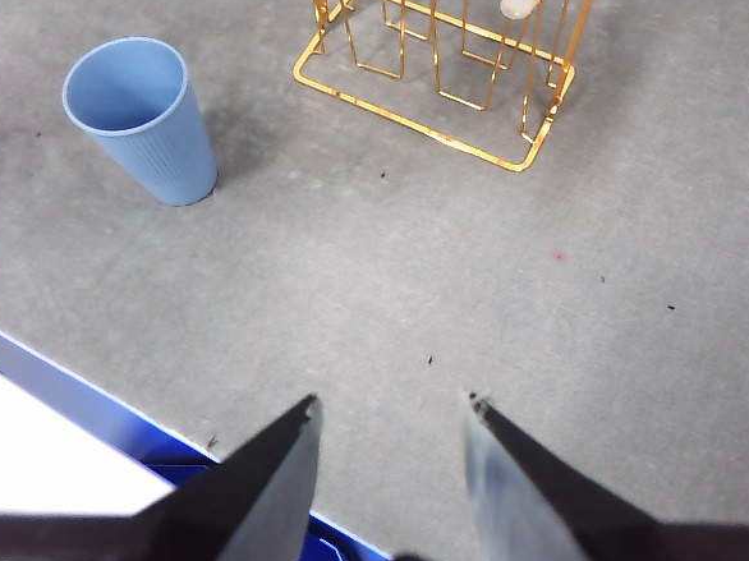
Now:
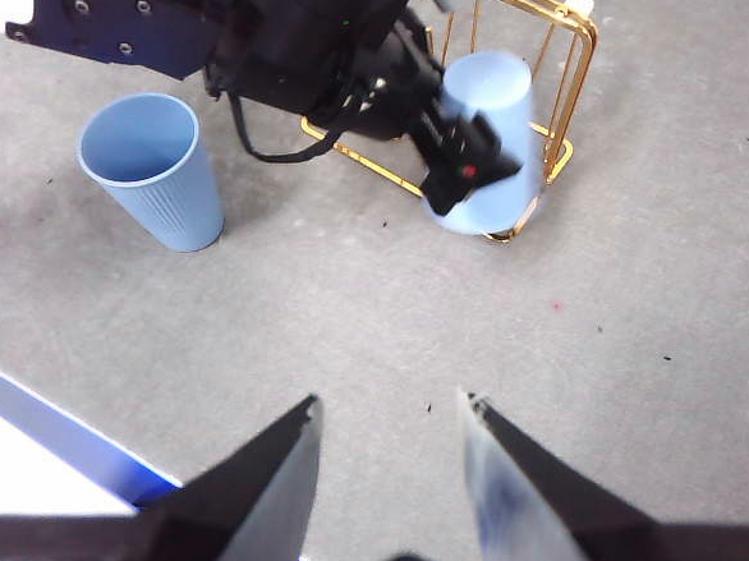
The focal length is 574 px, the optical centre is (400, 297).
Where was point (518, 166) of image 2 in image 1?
moved
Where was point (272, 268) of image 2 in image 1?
[269, 222]
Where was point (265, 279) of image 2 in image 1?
[261, 232]
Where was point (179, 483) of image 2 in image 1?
[181, 437]
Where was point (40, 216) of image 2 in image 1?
[29, 171]
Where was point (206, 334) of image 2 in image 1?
[203, 289]
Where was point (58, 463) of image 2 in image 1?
[59, 418]
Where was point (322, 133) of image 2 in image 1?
[315, 80]
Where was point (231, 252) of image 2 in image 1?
[226, 205]
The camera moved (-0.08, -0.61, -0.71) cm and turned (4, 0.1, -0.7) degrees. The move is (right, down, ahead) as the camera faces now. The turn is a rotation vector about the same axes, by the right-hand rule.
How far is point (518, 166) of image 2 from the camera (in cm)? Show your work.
Match in image 1: it moved, so can't triangulate
Depth by eye ~ 35.8 cm
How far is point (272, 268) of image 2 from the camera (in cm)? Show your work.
Match in image 1: (269, 222)
Lens distortion: small
Without the rotation = (269, 222) rotated by (-4, -0.1, 0.7) degrees = (270, 261)
Parallax in y = 261 - 268 = -7 px, too small to triangulate
Depth by eye ~ 47.4 cm
